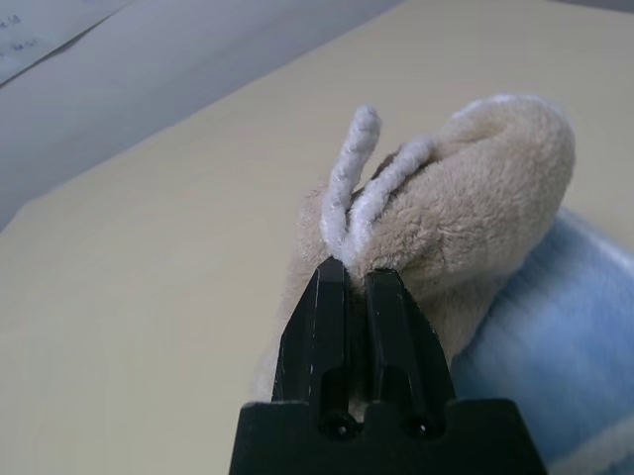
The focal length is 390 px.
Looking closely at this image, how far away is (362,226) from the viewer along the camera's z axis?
0.12 m

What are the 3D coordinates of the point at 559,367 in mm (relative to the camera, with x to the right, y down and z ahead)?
(109, 55, 169)

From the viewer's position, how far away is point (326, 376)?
79mm

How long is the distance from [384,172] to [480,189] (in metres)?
0.03

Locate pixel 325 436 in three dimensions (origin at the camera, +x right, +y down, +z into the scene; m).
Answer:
(0.003, 0.032, 0.064)

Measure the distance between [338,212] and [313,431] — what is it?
7.9cm

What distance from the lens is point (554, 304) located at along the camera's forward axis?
186 mm

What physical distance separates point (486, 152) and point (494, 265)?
3.8 cm

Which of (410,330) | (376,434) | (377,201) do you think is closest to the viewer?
(376,434)

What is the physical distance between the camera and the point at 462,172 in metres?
0.12

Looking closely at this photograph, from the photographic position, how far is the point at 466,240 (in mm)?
122

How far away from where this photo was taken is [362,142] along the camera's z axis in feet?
0.44

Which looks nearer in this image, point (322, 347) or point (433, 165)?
point (322, 347)

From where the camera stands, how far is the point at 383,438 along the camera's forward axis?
0.06 metres

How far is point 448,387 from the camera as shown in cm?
7.8

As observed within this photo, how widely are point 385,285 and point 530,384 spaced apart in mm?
112

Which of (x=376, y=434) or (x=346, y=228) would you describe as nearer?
(x=376, y=434)

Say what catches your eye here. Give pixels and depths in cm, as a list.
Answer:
- light-blue towel (555, 327): 17.9 cm
